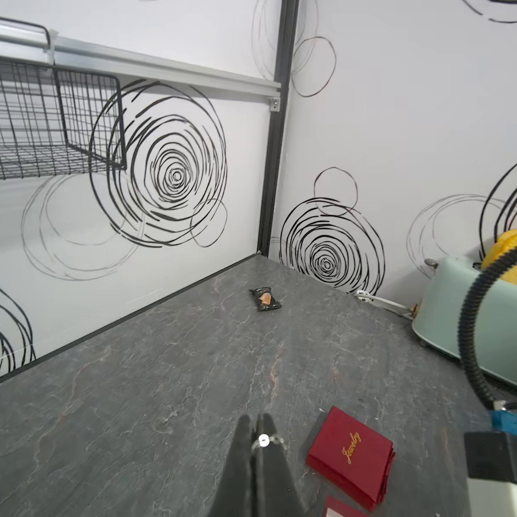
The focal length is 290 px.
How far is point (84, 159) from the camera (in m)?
0.465
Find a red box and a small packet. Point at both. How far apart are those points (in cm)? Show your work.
Red box: pixel (350, 453), depth ≈ 36.4 cm
Small packet: pixel (266, 302), depth ≈ 64.1 cm
Gap in the image plane ≈ 16.8 cm
Depth gap = 64.1 − 36.4 = 27.7 cm
Distance = √(gap in the image plane² + depth gap²) = √(16.8² + 27.7²) = 32.4 cm
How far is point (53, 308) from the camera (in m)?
0.500
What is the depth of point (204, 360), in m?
0.501
